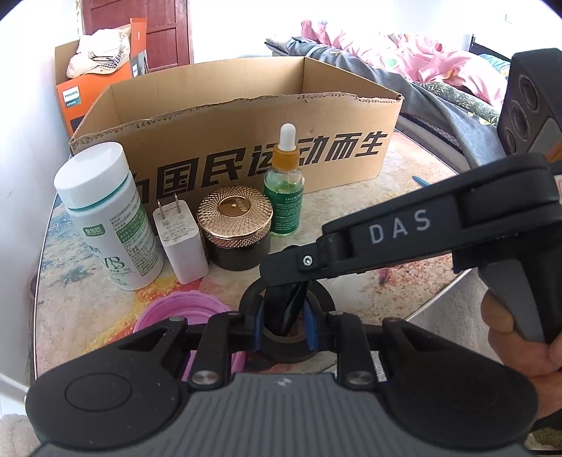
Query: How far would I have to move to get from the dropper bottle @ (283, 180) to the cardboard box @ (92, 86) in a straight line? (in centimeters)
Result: 128.1
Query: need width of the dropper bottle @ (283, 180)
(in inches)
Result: 1.2
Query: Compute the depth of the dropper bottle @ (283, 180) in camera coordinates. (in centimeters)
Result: 19.5
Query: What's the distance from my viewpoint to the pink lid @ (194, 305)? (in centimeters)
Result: 16.7
